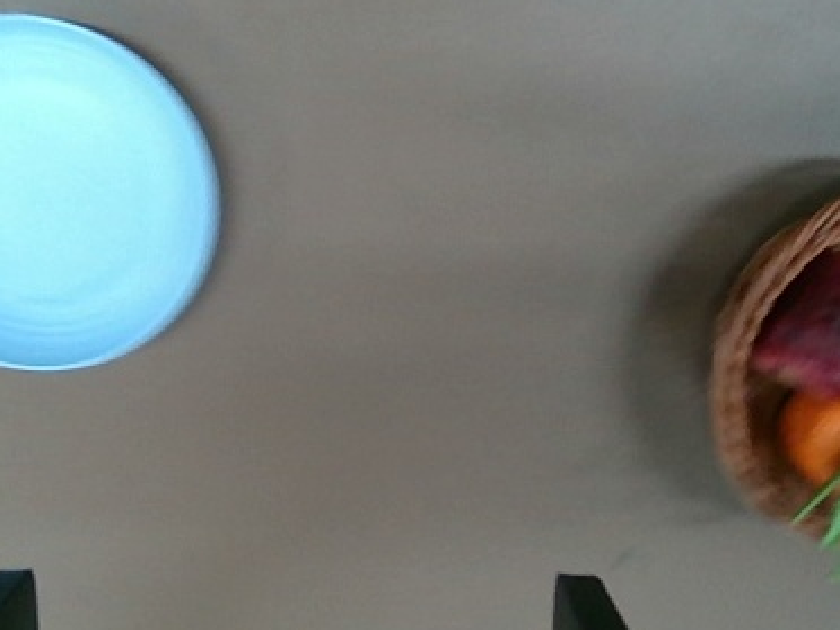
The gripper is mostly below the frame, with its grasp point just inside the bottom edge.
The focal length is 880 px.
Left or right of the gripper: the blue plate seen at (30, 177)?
left

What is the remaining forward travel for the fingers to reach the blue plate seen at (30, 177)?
13.3 inches

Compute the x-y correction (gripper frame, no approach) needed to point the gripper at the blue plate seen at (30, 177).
6.7 inches to the left and 3.9 inches up

